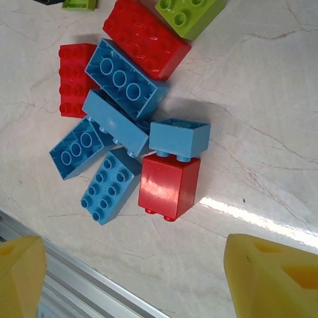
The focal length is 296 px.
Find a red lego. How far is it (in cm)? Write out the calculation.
Pixel: (170, 186)
Edges: (140, 184), (196, 191)
Apparent size = √((196 − 140)² + (191 − 184)²) = 56 px
Physical size ≈ 4.2 cm
Depth = focal length × physical size ÷ apparent size = 296 × 4.2 ÷ 56 = 22.2 cm
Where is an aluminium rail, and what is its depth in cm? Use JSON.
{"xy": [4, 220], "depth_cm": 38.8}
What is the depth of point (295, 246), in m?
0.191
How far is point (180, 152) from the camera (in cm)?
19.4
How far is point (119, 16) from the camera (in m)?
0.221
